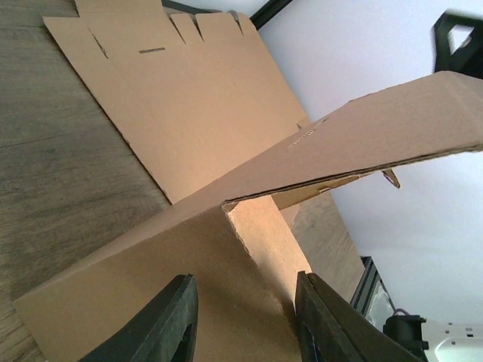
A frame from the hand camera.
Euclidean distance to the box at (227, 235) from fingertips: 2 centimetres
